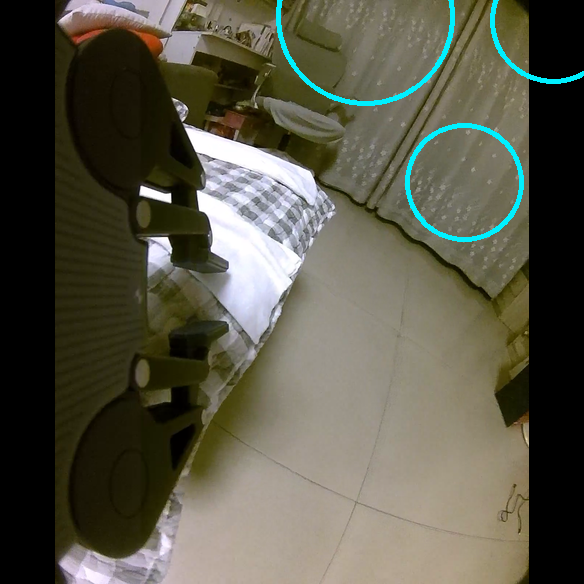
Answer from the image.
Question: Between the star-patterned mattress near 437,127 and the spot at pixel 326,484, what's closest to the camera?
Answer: the spot at pixel 326,484

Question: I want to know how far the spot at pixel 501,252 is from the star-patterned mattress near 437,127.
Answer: 3.1 feet

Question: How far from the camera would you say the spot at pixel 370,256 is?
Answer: 4.2 feet

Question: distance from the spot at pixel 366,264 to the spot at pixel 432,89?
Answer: 4.1 feet

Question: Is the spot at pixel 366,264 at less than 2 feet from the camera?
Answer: no

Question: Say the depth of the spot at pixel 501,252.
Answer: 4.7 feet

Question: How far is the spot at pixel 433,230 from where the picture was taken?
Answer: 5.2 feet

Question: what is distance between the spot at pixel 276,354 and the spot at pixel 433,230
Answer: 4.9 feet

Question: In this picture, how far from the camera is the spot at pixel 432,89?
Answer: 3.7 feet

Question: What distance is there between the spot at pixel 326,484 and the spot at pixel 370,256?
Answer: 3.5 feet

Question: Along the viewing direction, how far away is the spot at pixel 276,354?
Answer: 2.1 feet

